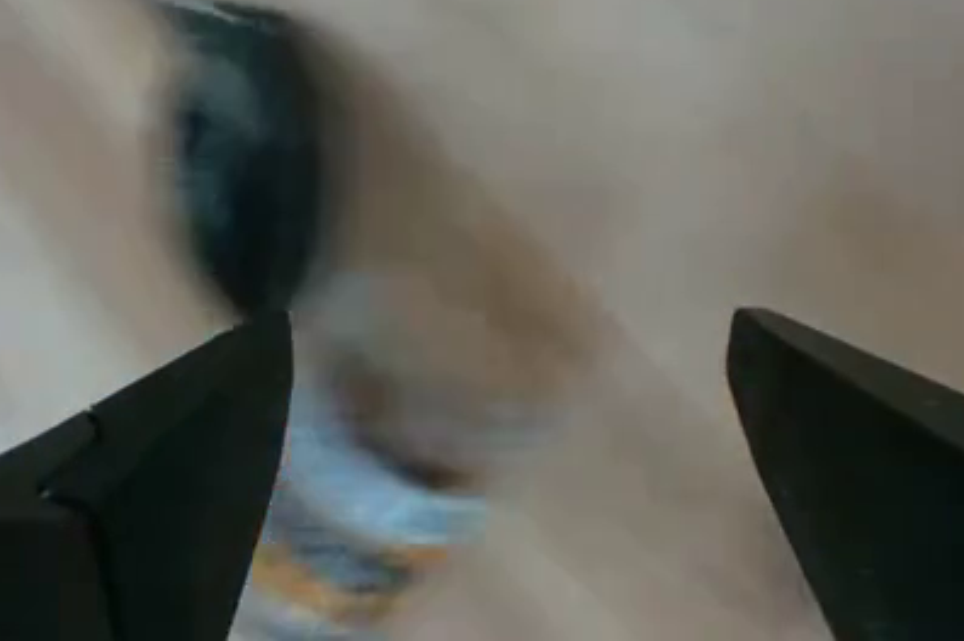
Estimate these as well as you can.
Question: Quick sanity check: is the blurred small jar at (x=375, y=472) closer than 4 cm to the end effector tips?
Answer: no

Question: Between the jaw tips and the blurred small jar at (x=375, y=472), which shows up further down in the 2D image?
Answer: the blurred small jar at (x=375, y=472)

